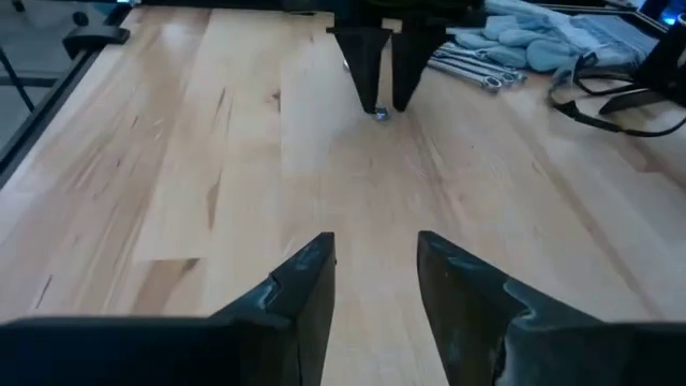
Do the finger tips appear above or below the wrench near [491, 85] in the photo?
Below.
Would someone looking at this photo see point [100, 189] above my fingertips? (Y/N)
Y.
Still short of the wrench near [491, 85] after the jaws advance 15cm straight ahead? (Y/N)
Y.
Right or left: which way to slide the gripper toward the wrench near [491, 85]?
Right.
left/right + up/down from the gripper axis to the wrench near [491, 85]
15.0cm to the right, 3.1cm up.
